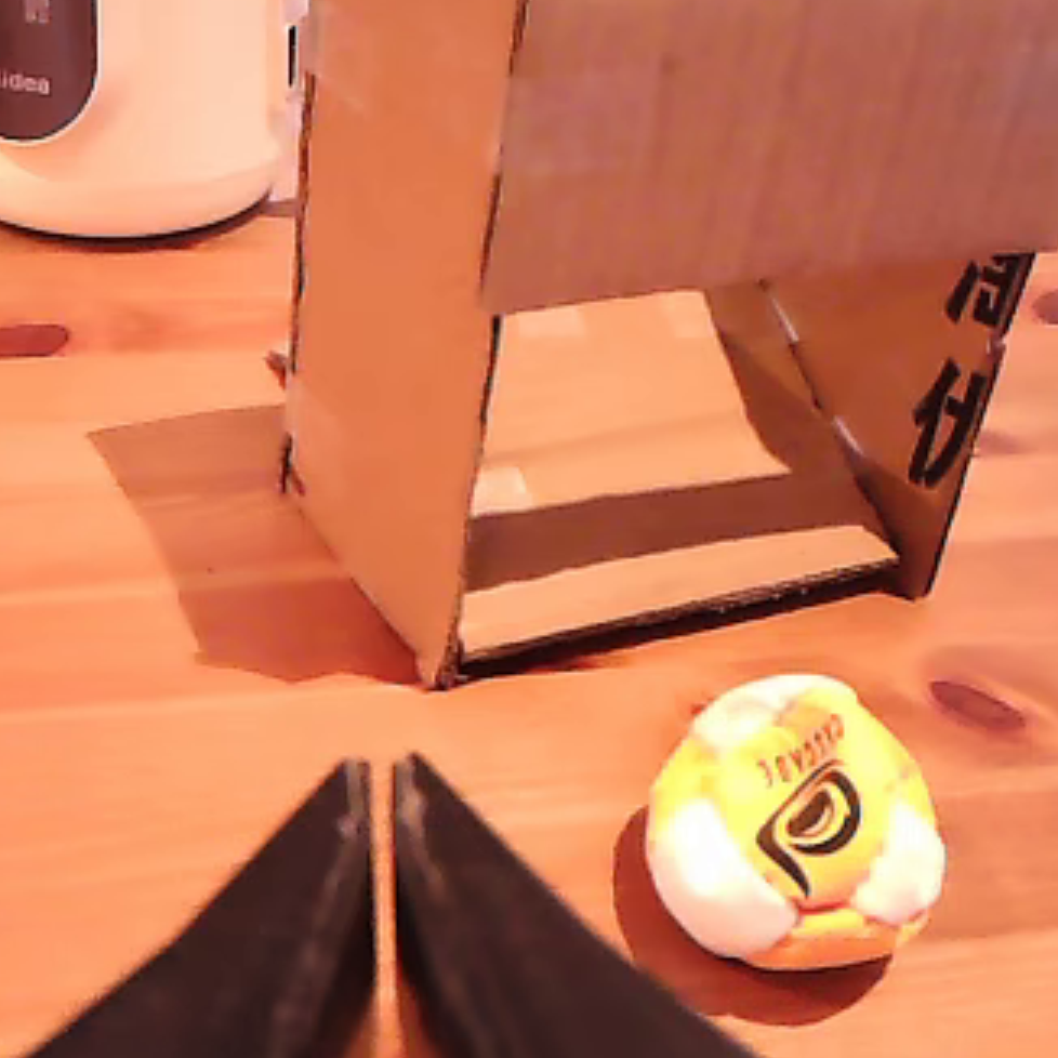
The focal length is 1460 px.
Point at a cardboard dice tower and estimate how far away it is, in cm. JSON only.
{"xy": [696, 150], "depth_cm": 30.8}
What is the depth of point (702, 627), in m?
0.38
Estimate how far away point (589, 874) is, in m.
0.31
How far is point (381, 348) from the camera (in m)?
0.36
